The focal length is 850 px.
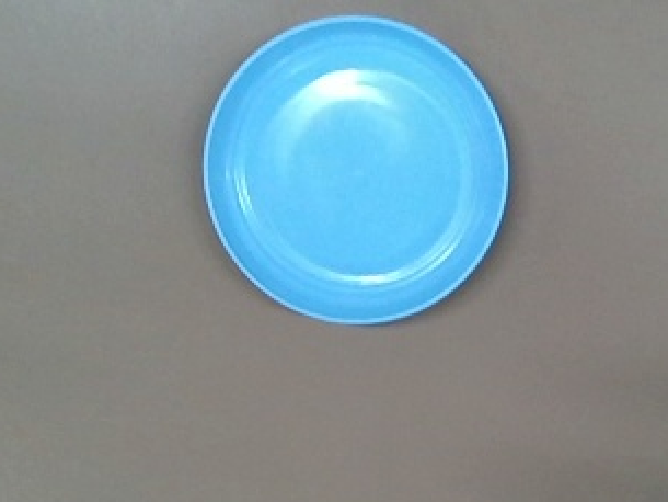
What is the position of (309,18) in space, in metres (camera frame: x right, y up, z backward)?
(-0.015, 0.153, -0.569)

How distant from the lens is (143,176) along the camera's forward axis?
600mm

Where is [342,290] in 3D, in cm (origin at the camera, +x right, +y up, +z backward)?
(0.7, -2.7, -57.8)

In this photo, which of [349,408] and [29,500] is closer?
[349,408]

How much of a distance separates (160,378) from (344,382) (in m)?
0.132

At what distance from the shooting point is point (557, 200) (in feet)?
1.837

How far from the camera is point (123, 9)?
58.7cm

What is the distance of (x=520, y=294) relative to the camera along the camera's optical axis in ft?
1.876

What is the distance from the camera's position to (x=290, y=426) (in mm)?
609

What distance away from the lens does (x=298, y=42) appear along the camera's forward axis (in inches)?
21.87

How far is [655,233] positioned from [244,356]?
297 millimetres

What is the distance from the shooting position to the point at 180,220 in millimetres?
600

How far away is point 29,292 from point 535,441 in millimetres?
374

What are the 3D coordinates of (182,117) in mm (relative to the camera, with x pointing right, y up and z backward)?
(-101, 90, -591)

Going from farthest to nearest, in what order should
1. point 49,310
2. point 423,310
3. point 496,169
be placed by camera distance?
point 49,310, point 423,310, point 496,169

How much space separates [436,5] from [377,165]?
0.111 m

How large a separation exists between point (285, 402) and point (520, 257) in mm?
195

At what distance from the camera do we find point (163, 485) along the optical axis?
0.630 metres

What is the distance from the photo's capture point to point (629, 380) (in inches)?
22.36

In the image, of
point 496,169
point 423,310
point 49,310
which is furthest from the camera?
point 49,310

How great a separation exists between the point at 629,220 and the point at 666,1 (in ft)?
0.470

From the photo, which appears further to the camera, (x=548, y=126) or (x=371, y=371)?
(x=371, y=371)

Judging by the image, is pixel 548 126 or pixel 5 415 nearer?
pixel 548 126
